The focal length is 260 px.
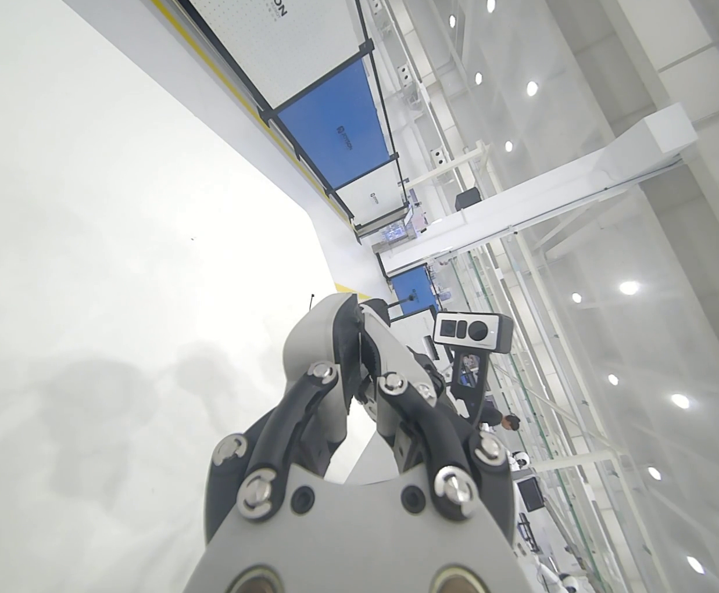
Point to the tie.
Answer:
(311, 300)

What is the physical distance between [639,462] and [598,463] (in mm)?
466

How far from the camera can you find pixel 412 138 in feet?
13.27

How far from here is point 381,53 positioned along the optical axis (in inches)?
145.56

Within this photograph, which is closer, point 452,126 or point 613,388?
point 613,388

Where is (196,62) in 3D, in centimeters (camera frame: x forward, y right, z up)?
(114.8, -73.3, 104.6)

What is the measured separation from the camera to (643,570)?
11.966 feet

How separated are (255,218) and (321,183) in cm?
196.0

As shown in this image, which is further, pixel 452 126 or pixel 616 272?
pixel 452 126

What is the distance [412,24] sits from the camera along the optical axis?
4020 millimetres

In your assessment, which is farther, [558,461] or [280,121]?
[558,461]

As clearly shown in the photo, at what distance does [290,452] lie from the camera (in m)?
0.07

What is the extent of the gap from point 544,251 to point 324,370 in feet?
15.66

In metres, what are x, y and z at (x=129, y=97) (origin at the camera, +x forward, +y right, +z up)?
(0.260, -0.235, 0.202)

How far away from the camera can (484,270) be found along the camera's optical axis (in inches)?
171.17

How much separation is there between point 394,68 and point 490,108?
1.47 meters

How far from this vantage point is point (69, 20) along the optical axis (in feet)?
0.73

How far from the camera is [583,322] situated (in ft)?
12.12
